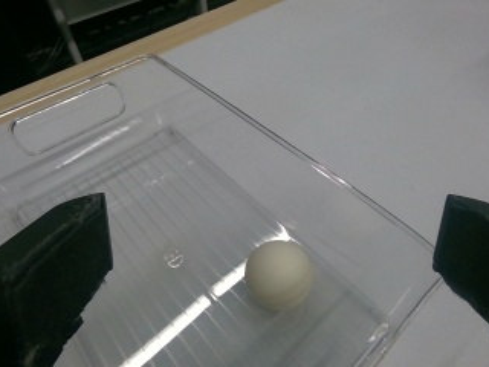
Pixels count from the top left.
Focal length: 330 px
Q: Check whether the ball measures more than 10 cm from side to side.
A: no
